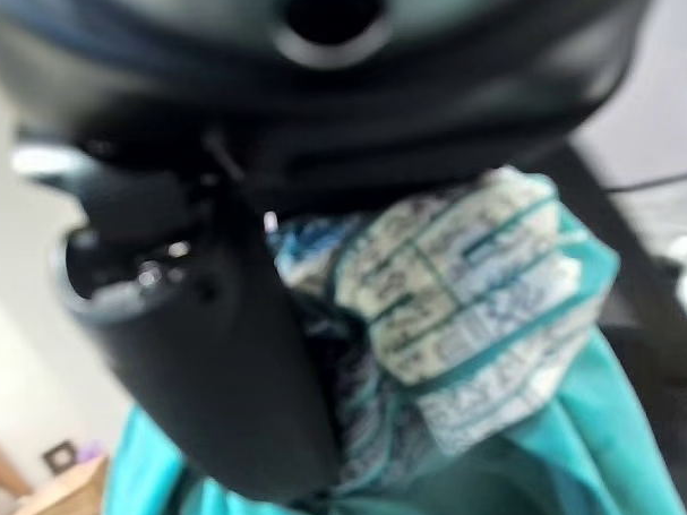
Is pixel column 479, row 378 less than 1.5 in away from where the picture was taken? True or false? false
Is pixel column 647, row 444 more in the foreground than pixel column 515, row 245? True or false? false
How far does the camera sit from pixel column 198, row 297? 2.4 in
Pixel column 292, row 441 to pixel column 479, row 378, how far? 1.9 in
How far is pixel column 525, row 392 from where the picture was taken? 3.2 in
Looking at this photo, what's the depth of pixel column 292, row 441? 3.3 in
